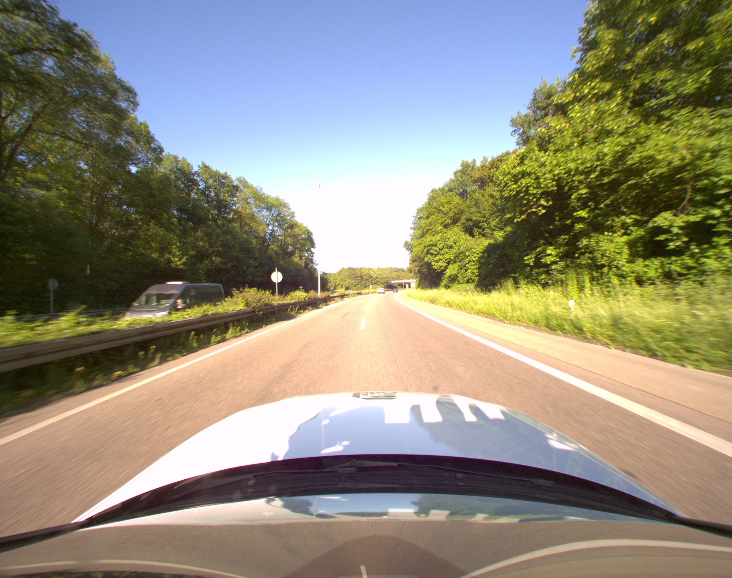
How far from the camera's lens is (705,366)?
16.5ft

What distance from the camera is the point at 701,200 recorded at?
8.59 m

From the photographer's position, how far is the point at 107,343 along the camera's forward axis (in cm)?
522

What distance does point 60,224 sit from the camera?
64.3 ft

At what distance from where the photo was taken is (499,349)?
6748 millimetres

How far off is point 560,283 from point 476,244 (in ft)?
45.3

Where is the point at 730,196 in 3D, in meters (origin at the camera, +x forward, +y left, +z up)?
(7.66, -10.47, 2.61)

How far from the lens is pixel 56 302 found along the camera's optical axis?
65.9ft

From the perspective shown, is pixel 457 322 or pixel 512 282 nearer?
pixel 457 322

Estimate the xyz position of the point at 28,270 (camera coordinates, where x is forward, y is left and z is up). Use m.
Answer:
(17.93, 21.59, 1.19)

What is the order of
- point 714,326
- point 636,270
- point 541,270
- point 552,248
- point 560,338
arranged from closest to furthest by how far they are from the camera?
point 714,326 < point 560,338 < point 636,270 < point 552,248 < point 541,270

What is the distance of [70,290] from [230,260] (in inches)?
856

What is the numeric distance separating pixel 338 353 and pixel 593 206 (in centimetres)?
1316

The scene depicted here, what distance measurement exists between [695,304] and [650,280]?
6.04 meters

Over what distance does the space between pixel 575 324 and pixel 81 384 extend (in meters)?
11.9

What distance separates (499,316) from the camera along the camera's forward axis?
13.5 meters

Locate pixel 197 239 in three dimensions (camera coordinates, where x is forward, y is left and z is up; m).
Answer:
(38.24, 23.17, 6.69)

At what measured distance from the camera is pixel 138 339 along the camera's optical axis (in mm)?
5938

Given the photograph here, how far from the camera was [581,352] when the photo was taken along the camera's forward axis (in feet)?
20.7

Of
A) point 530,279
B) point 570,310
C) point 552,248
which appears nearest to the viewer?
point 570,310

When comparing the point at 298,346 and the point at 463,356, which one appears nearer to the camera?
the point at 463,356

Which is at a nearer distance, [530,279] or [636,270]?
[636,270]

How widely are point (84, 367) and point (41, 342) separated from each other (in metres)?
0.96
